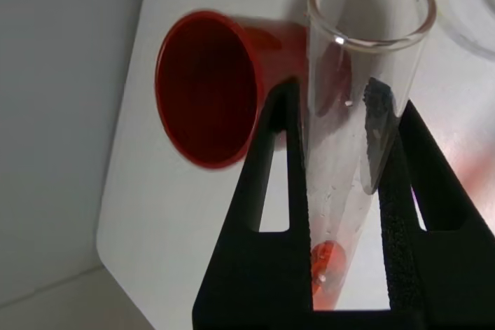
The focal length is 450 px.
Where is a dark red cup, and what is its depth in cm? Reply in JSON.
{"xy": [229, 56], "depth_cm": 27.9}
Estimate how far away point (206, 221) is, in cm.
38.5
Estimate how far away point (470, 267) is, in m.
0.072
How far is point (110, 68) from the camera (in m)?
0.424
